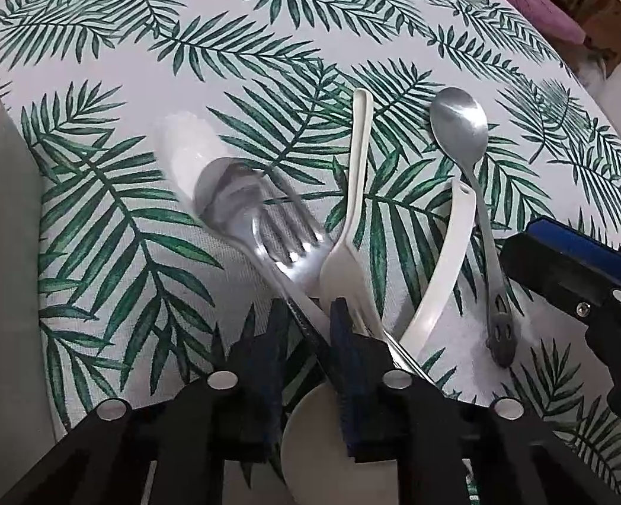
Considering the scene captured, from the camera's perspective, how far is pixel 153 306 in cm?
13.3

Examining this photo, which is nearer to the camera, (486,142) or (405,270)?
(405,270)

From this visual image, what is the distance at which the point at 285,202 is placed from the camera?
0.532ft

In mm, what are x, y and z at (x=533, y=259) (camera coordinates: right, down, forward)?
(80, 4, 114)

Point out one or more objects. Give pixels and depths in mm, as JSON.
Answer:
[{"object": "white ladle-like spoon", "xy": [441, 266], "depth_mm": 147}, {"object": "metal spoon", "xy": [221, 189], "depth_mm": 153}, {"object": "metal fork", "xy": [278, 234], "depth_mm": 152}, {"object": "white plastic fork", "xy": [355, 201], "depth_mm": 169}]

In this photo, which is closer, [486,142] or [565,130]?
[486,142]

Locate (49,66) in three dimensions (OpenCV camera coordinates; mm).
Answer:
(-171, -116, 169)

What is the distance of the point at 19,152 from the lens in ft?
0.364

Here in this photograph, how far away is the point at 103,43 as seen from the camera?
185 millimetres

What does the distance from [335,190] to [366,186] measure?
17 millimetres

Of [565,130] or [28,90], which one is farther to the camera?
[565,130]

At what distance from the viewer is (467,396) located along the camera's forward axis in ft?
0.470

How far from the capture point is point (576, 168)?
23.3 cm

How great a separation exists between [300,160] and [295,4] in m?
0.159

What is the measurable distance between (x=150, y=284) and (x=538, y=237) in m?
0.153

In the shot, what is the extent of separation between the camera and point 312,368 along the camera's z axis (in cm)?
13.7

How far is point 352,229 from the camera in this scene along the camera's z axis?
16.3cm

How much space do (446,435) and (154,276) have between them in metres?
0.120
